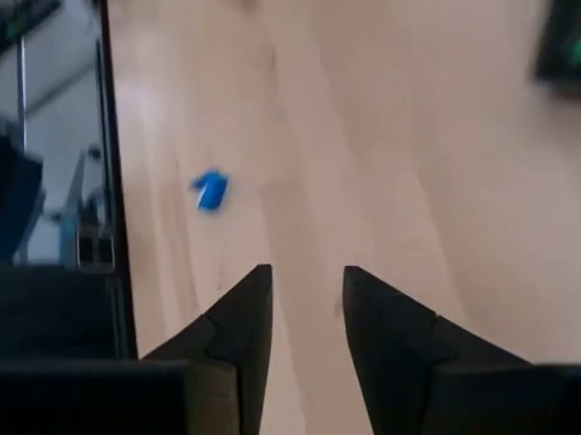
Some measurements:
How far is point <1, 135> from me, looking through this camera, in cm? It's roughly 110.3 centimeters from the lens.
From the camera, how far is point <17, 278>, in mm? It's roughly 695 millimeters from the lens.
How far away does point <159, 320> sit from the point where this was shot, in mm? I'd estimate 410 millimeters.
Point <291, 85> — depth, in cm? Maybe 38.0 centimeters.
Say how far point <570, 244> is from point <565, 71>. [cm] roughly 10.9 centimeters
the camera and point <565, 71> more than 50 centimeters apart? No.
